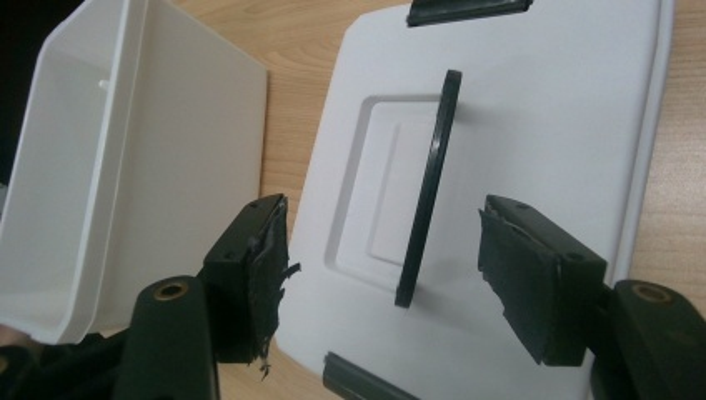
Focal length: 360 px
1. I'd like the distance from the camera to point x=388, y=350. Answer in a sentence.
Looking through the camera, point x=388, y=350 is about 18.8 cm away.
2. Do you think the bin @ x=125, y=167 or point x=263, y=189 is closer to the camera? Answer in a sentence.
Of the two, the bin @ x=125, y=167 and point x=263, y=189, the one nearest the camera is the bin @ x=125, y=167.
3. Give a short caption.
Gripper over a white lid beside a container
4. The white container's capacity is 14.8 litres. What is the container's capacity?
14.8 litres
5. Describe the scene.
A dark two-jaw gripper is positioned above a white lid with a black bar-shaped handle and black pieces at its edges. A white open container sits to the left, and the surface below looks like light wood.
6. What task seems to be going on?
Grasping the lid by its handle
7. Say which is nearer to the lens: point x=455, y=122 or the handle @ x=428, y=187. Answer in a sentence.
Of point x=455, y=122 and the handle @ x=428, y=187, the shallower in depth is the handle @ x=428, y=187.
